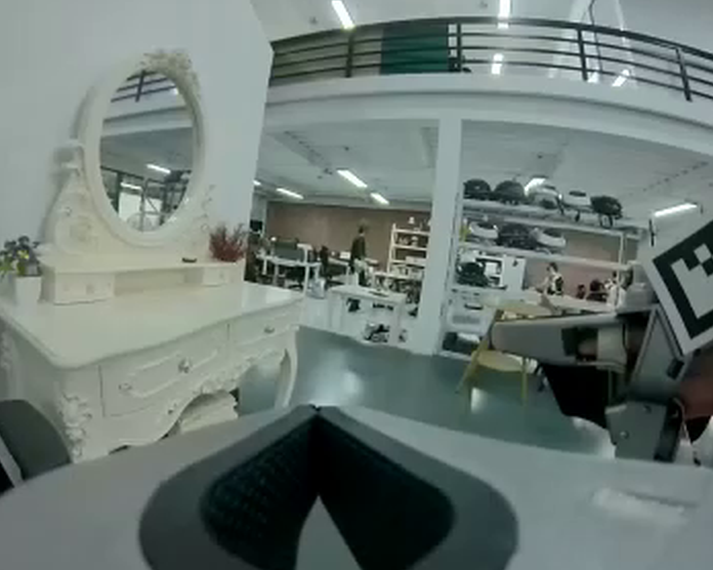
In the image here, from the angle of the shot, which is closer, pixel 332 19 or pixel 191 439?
pixel 191 439

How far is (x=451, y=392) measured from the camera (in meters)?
2.284

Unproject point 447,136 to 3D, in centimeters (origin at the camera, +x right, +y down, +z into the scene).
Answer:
(92.8, -143.7, 281.2)

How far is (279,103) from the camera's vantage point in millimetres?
3224

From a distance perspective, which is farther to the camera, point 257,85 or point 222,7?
point 257,85

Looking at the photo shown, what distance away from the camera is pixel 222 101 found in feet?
3.566

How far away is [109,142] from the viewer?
0.680m

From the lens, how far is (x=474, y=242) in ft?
9.773

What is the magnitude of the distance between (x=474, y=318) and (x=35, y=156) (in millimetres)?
3350

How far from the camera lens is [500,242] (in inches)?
116.41

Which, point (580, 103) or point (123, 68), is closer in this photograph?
point (123, 68)

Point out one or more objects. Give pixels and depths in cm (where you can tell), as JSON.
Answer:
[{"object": "oval mirror", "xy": [150, 144]}, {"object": "dressing table", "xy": [164, 351], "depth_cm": 55.7}]

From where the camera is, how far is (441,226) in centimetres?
291.7

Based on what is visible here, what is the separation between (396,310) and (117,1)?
3413mm

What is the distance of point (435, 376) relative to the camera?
2586mm

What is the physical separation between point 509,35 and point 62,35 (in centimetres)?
396.8

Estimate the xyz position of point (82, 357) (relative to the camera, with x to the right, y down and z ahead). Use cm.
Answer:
(-41.8, 12.6, 36.8)

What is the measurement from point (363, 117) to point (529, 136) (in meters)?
1.868
